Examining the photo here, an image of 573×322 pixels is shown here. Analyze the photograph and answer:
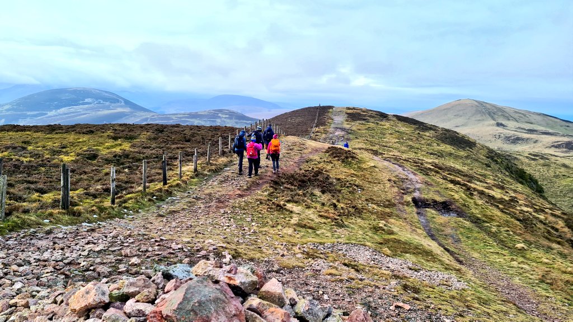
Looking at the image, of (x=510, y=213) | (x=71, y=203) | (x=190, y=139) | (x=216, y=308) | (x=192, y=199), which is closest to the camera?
(x=216, y=308)

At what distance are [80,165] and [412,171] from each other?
136ft

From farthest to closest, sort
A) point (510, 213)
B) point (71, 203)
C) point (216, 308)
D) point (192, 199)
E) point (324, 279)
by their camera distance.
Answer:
point (510, 213) → point (192, 199) → point (71, 203) → point (324, 279) → point (216, 308)

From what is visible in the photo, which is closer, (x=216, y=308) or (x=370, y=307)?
(x=216, y=308)

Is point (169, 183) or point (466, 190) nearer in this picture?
point (169, 183)

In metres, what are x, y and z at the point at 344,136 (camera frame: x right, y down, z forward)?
(14.69, -6.25, 74.62)

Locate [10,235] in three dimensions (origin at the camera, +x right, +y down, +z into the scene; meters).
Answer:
(-9.37, 2.54, 10.09)

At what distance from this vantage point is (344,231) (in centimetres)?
1898

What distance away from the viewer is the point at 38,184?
66.0ft

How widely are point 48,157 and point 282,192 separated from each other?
23.9 m

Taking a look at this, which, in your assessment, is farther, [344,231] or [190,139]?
[190,139]

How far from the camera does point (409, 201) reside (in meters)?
31.0

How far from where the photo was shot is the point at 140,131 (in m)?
44.6

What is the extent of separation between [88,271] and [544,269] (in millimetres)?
27149

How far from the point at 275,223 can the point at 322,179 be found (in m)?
13.1

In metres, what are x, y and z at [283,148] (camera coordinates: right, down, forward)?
(-0.34, -1.63, 40.16)

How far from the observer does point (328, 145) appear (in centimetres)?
5159

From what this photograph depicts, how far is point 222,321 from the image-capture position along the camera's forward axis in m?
5.45

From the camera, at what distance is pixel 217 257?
10719mm

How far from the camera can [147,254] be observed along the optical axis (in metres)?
9.86

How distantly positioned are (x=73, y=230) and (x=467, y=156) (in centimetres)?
8310

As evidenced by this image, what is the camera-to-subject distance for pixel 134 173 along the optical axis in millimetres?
24406

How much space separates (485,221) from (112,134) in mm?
46435
